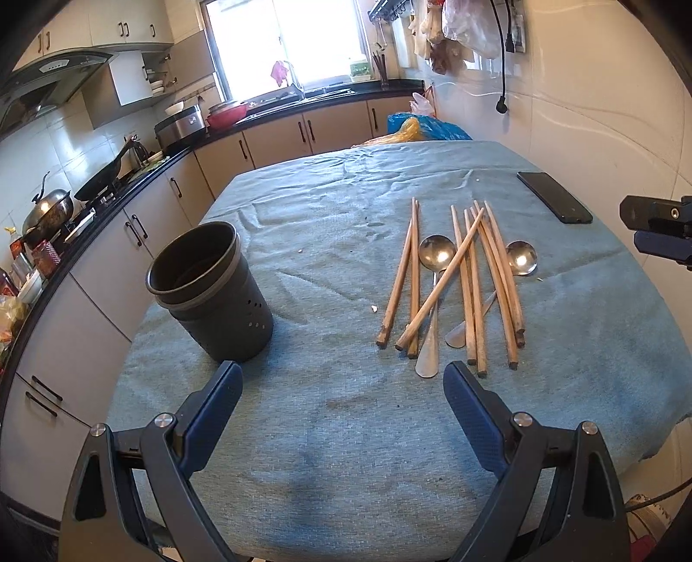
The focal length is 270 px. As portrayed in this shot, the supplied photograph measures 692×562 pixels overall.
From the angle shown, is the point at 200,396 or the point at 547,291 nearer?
the point at 200,396

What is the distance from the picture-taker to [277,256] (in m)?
0.319

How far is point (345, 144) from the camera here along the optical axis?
1392mm

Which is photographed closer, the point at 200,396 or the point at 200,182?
the point at 200,396

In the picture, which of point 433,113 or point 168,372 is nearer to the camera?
point 168,372

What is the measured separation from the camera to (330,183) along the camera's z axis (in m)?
0.454

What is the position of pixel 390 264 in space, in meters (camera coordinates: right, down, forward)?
(0.049, -0.026, 0.276)

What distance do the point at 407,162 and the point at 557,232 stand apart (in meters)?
0.316

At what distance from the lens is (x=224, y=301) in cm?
17.7

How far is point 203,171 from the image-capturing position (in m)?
1.423

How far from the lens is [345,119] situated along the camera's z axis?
1280mm

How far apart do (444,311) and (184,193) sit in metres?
1.533

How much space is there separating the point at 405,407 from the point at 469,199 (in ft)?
1.026

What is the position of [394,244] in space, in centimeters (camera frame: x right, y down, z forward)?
(5.8, -5.2, 29.9)

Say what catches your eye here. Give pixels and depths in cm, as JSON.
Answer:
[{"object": "blue-grey tablecloth", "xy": [337, 432], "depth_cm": 16.2}, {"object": "black phone", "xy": [555, 197], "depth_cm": 31.6}, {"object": "dark perforated utensil holder", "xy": [212, 290], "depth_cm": 16.4}]

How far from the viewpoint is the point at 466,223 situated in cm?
30.4

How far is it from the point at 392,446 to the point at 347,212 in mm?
305

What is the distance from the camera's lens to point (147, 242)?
94.0 centimetres
